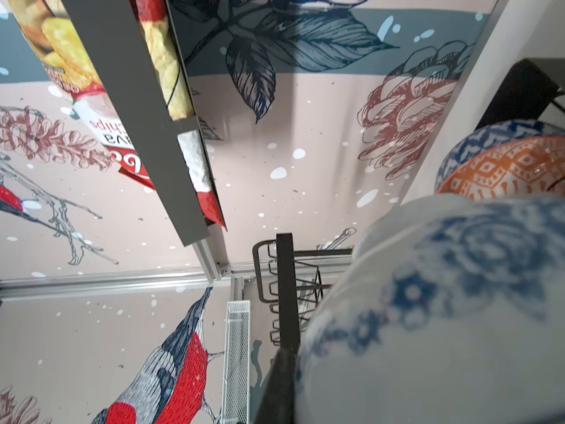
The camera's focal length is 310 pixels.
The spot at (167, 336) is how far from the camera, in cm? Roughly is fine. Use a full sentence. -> The distance between the lens and the spot at (167, 336) is 80cm.
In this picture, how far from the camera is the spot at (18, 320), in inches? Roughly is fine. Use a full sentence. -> Looking through the camera, the spot at (18, 320) is about 32in away.
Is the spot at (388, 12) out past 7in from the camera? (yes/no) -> Yes
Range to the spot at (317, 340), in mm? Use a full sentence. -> In this image, the depth of the spot at (317, 340) is roughly 71mm.
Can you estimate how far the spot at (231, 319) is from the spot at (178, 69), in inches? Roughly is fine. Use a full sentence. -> Measured in 3D, the distance from the spot at (178, 69) to the spot at (231, 319) is 24in.
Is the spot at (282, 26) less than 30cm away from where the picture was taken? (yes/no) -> No
